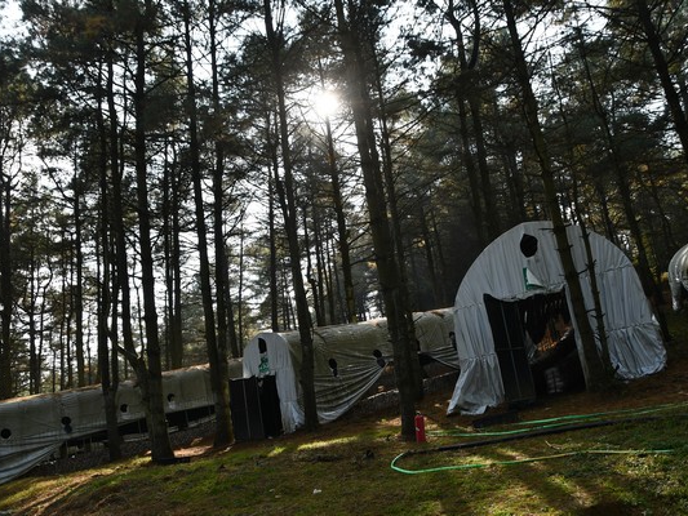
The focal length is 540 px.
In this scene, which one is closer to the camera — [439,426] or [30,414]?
[439,426]

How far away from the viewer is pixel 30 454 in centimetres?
1755

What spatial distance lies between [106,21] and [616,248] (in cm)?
1187

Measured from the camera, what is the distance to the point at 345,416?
1622cm

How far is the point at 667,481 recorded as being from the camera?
162 inches

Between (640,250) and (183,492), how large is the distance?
43.2ft

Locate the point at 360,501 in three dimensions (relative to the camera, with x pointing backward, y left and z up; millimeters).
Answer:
(-5685, -178, -2568)

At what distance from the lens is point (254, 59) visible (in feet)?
45.9

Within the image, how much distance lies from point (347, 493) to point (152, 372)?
780 centimetres

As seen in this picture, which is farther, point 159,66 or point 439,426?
point 159,66

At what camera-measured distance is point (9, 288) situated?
68.8 ft

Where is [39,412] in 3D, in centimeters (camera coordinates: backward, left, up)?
(-1785, 999, -506)

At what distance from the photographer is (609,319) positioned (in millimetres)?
11326

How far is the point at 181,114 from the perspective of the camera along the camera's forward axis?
1346 centimetres

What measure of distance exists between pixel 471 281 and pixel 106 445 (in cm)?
1413

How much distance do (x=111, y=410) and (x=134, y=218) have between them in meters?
6.51

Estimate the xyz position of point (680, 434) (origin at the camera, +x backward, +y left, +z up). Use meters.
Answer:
(-5.52, -3.49, -1.82)

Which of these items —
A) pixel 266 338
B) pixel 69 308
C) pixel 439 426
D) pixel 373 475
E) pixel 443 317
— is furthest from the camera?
pixel 69 308

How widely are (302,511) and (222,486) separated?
244 cm

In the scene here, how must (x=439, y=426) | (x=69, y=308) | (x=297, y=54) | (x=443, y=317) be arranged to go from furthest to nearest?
(x=69, y=308)
(x=443, y=317)
(x=297, y=54)
(x=439, y=426)

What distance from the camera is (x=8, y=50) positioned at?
1190cm

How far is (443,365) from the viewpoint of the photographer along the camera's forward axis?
66.5ft

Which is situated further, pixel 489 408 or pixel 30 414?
pixel 30 414
